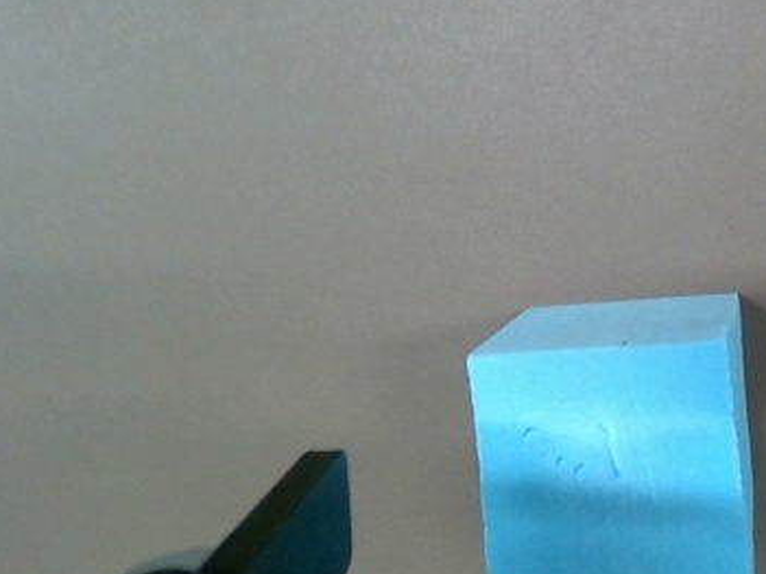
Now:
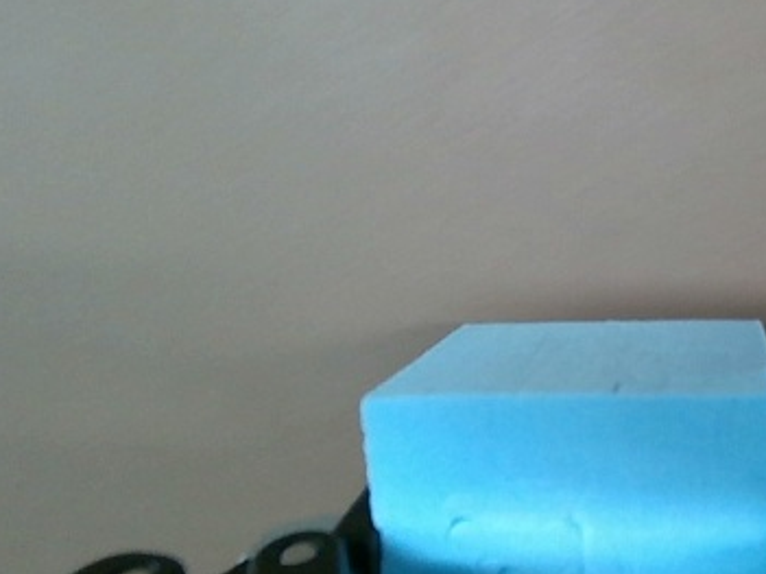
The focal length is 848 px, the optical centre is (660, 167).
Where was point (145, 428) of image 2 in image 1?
[383, 293]
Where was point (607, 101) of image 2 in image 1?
[733, 23]
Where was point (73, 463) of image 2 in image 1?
[331, 321]
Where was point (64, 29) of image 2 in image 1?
out of view
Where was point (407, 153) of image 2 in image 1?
[576, 71]
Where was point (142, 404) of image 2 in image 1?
[381, 274]
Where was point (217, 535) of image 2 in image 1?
[442, 372]
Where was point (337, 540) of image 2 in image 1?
on the gripper
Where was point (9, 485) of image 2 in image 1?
[286, 338]
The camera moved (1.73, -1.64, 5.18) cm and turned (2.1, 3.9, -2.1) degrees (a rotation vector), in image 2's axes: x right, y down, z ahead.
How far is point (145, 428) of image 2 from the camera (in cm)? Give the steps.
Match in image 1: (383, 293)
Lens distortion: small
Corrected for the turn = (383, 293) rotated by (-2.1, -3.9, 2.1) degrees = (310, 317)
Shift in x = 310 - 145 = 165 px
Pixels from centre = 310 - 660 = -350 px
Depth = (focal length * move right - pixels from centre * move ahead) / shift = (848 * 1.73 - (-350) * 5.18) / 165 = (1467.04 - (-1813)) / 165 = 3280.04 / 165 = 19.9 cm
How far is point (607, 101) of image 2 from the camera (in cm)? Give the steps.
Match in image 1: (733, 23)
Lens distortion: small
Corrected for the turn = (733, 23) rotated by (-2.1, -3.9, 2.1) degrees = (679, 57)
Shift in x = 679 - 607 = 72 px
Pixels from centre = 679 - 660 = 19 px
Depth = (focal length * move right - pixels from centre * move ahead) / shift = (848 * 1.73 - 19 * 5.18) / 72 = (1467.04 - 98.42) / 72 = 1368.62 / 72 = 19.0 cm
